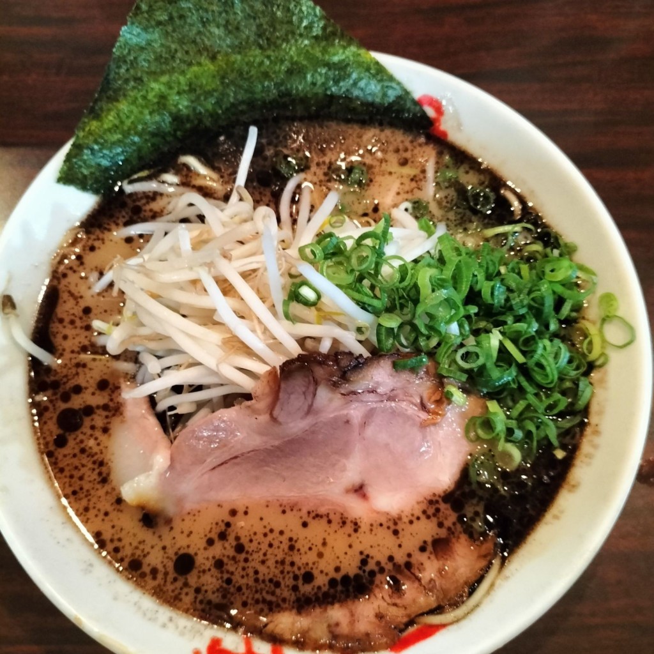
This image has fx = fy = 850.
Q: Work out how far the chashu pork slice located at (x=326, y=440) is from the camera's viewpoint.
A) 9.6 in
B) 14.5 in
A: A)
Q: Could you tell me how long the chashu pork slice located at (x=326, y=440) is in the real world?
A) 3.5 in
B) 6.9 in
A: A)
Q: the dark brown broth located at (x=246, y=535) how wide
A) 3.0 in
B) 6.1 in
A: B)
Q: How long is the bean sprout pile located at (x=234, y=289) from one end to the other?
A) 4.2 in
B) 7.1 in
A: A)
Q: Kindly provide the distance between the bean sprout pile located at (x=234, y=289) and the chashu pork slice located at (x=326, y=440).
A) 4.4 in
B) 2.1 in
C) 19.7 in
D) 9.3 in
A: B)
